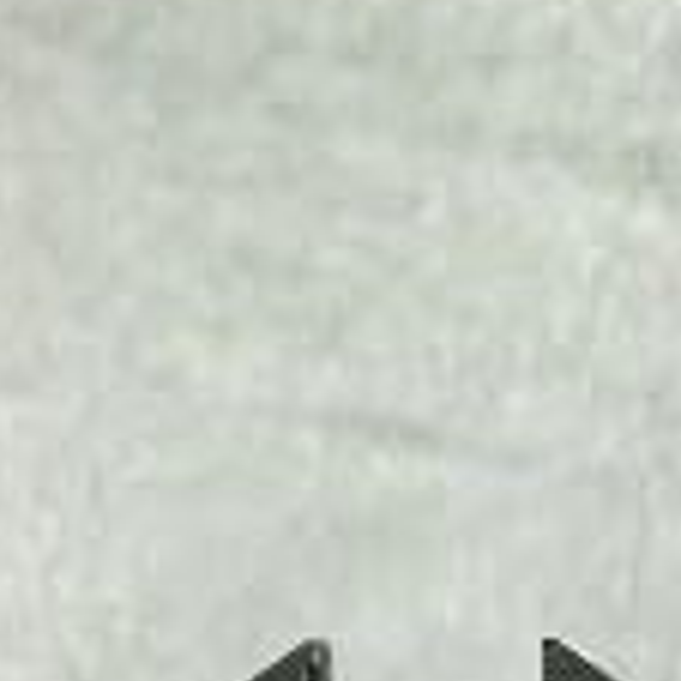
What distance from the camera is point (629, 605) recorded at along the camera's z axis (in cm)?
31.2

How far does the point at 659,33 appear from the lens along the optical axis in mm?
270

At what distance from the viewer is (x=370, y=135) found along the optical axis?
0.297 metres

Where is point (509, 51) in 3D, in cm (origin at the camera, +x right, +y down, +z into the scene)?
(3.4, -5.7, 28.1)

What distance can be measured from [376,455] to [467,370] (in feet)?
0.104

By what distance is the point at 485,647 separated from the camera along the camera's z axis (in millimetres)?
330

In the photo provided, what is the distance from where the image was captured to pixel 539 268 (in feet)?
0.962

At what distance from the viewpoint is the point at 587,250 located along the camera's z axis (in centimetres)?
28.8

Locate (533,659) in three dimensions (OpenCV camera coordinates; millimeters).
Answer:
(46, 77, 326)

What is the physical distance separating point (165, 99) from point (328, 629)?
0.443ft

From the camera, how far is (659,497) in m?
0.301

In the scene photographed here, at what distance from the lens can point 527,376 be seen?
303 millimetres

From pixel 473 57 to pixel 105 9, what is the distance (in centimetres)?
8.2

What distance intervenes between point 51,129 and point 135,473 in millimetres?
86

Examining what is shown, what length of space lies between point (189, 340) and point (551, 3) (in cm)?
11.4

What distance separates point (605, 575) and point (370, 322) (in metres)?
0.079

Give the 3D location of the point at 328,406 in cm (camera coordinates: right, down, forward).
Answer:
(-0.3, 1.6, 32.2)

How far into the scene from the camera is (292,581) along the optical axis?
34.2 cm
